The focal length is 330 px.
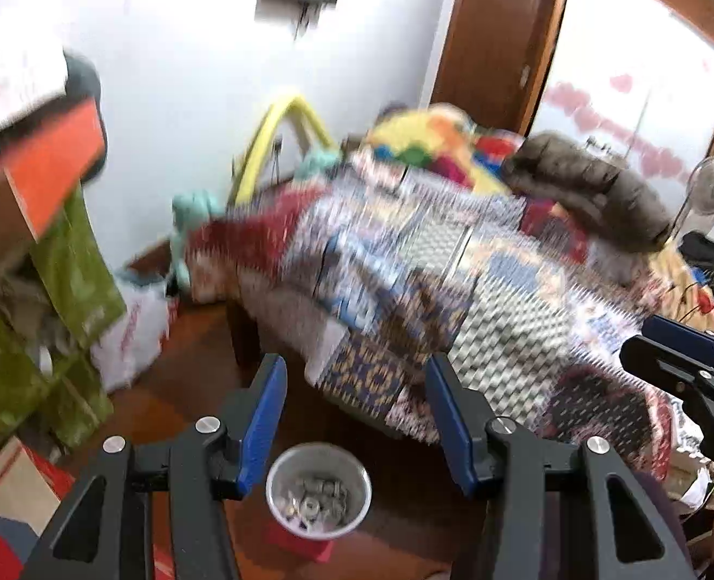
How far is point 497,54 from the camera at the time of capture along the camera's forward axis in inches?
86.18

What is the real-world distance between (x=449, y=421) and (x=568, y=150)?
43.70 inches

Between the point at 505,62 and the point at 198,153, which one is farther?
the point at 505,62

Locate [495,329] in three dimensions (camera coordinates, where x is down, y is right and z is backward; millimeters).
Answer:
(64, 220, -495)

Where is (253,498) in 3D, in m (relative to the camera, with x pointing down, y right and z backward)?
(0.472, -0.233, -0.619)

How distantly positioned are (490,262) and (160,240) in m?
1.10

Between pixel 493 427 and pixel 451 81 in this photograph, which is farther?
pixel 451 81

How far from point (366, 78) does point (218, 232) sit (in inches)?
68.99

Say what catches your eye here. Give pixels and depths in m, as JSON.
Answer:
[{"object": "brown jacket", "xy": [584, 184], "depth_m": 0.709}, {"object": "white plastic bag", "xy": [140, 330], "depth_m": 0.749}, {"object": "brown door", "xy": [497, 32], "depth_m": 2.060}, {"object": "red cup", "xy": [314, 548], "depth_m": 0.555}, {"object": "patchwork quilt", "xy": [465, 281], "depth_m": 0.555}]

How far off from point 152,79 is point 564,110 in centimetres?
242.7

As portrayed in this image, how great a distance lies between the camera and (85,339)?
44.5 cm

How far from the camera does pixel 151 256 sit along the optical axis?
1.04 meters

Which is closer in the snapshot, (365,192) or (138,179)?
(365,192)

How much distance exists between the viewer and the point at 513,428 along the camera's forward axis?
73 mm

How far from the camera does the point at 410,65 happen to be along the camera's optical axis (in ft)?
7.29

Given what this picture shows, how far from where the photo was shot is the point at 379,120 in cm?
224.1

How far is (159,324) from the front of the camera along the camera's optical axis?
2.710 ft

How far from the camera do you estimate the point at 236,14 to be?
802 mm
